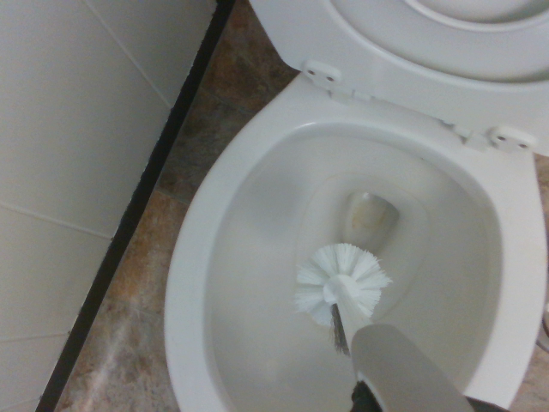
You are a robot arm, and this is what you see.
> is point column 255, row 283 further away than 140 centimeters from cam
No.
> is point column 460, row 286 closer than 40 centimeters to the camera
No.
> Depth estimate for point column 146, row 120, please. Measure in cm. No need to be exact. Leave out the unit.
81
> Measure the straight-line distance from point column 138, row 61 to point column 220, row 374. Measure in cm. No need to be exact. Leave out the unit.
43
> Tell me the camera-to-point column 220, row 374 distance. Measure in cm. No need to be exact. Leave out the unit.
53
